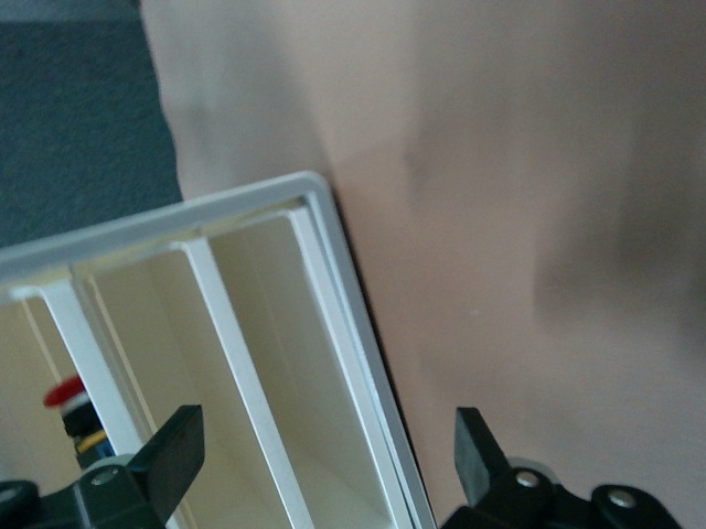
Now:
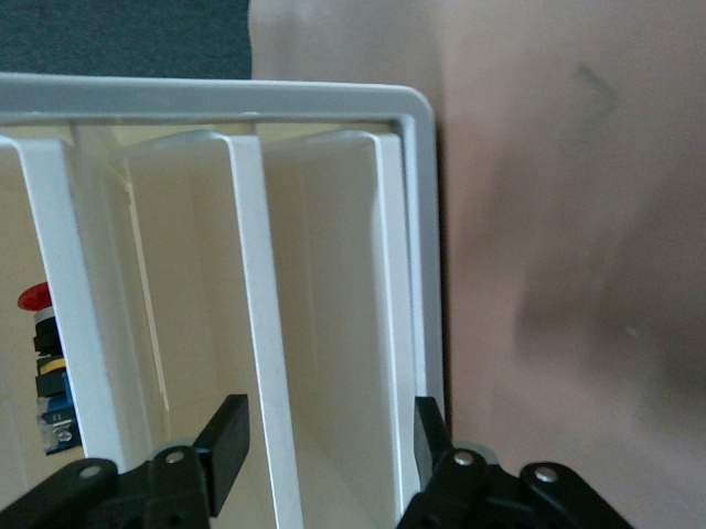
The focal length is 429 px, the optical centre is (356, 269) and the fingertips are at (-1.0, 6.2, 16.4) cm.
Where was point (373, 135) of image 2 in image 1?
[288, 211]
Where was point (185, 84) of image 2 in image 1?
[145, 218]
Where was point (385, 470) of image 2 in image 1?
[364, 456]
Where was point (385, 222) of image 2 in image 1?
[312, 270]
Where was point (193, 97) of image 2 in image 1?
[153, 225]
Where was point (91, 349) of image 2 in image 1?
[122, 420]
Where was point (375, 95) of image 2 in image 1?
[281, 184]
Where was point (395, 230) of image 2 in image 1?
[321, 274]
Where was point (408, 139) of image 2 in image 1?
[314, 207]
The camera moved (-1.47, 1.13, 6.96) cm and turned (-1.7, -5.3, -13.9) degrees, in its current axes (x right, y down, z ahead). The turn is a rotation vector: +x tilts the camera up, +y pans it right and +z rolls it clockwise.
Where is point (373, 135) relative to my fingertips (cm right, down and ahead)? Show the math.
Same point in image 1: (288, 211)
Lens distortion: small
With the camera's turn undone = (288, 211) rotated by (1.7, 5.3, 13.9) degrees = (345, 189)
Parallax in y = 189 - 135 = 54 px
Pixels from centre = 189 - 269 = -80 px
Depth = (focal length · move down - pixels from centre · move ahead) / parallax = (429 · 1.13 - (-80) · 6.96) / 54 = (484.77 - (-556.8)) / 54 = 1041.57 / 54 = 19.3 cm
Right of the camera = (x - centre x) · depth / focal length = (373 - 356) · 19.3 / 429 = 0.8 cm
Down from the camera = (y - centre y) · depth / focal length = (135 - 269) · 19.3 / 429 = -6.0 cm
Offset = (right, down, depth) - fingertips = (0.8, -6.0, 19.3) - (-1.0, 6.2, 16.4) = (1.8, -12.2, 2.9) cm
Would closing now pinch that exact spot? no
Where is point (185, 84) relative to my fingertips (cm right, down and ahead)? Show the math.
Same point in image 1: (145, 218)
Lens distortion: small
With the camera's turn undone = (145, 218) rotated by (1.7, 5.3, 13.9) degrees = (210, 164)
Parallax in y = 164 - 84 = 80 px
Pixels from centre = 164 - 269 = -105 px
Depth = (focal length · move down - pixels from centre · move ahead) / parallax = (429 · 1.13 - (-105) · 6.96) / 80 = (484.77 - (-730.8)) / 80 = 1215.57 / 80 = 15.2 cm
Right of the camera = (x - centre x) · depth / focal length = (185 - 356) · 15.2 / 429 = -6.1 cm
Down from the camera = (y - centre y) · depth / focal length = (84 - 269) · 15.2 / 429 = -6.6 cm
Offset = (right, down, depth) - fingertips = (-6.1, -6.6, 15.2) - (-1.0, 6.2, 16.4) = (-5.1, -12.8, -1.2) cm
Would closing now pinch that exact spot? no
